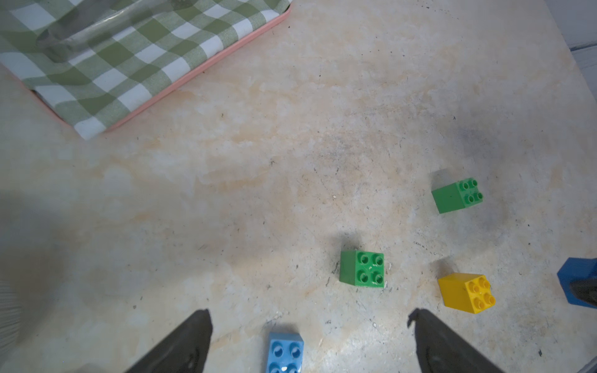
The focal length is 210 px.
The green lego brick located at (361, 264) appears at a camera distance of 8.0 in.
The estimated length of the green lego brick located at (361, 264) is 1.7 in.
